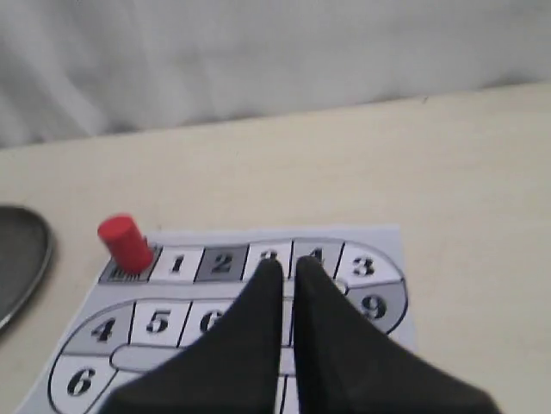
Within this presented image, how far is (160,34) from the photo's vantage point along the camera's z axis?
0.576 m

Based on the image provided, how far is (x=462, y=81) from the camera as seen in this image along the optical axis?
1.964 ft

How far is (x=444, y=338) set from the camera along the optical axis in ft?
1.045

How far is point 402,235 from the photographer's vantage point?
1.330ft

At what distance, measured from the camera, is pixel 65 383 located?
338 millimetres

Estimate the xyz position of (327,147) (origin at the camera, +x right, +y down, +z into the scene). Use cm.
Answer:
(6.9, -5.6, 54.9)

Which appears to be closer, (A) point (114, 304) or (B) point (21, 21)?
(A) point (114, 304)

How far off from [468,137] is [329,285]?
0.483 meters

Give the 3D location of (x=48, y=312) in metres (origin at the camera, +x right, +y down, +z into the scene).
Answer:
(-0.211, 0.114, 0.400)

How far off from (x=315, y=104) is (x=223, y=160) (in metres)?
0.171

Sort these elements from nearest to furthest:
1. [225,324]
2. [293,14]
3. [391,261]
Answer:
[225,324] < [391,261] < [293,14]

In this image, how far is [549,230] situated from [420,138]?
189 millimetres

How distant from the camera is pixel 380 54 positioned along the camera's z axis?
22.81 inches

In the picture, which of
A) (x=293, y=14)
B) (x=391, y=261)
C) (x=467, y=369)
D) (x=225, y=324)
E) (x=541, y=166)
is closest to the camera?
(x=225, y=324)

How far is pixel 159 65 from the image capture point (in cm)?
60.4

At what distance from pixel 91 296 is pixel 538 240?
411mm

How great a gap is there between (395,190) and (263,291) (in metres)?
0.392

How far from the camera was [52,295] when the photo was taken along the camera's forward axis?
0.416m

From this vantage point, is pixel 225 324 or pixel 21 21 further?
pixel 21 21

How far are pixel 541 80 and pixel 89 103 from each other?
2.136ft

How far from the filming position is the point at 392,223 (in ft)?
1.377

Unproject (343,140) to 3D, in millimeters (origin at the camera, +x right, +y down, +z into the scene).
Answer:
(90, -66, 556)

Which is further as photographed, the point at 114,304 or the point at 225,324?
the point at 114,304
